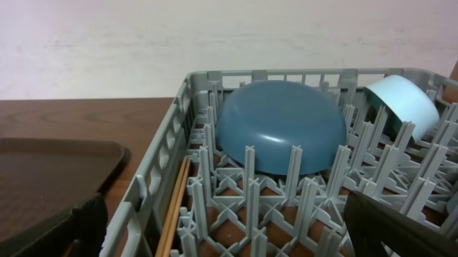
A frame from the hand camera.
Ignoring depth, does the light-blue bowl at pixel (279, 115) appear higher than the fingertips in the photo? Yes.
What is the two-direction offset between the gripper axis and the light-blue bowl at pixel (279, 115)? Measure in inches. The sideways and vertical offset from the gripper's axis to the light-blue bowl at pixel (279, 115) is 2.7 inches right and 1.7 inches down.
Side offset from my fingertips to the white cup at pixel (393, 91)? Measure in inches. That's 9.6 inches right.
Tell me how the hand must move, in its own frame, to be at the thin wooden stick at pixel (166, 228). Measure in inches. Move the gripper 2.6 inches left, 5.2 inches down and 4.3 inches forward.
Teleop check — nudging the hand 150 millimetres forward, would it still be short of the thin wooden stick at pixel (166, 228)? no
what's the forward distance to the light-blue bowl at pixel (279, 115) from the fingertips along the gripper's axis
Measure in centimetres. 22.1 centimetres ahead.
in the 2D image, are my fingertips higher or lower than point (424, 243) The fingertips are higher in the 2D image.
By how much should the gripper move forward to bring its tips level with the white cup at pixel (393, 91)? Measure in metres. About 0.261 metres, forward only.
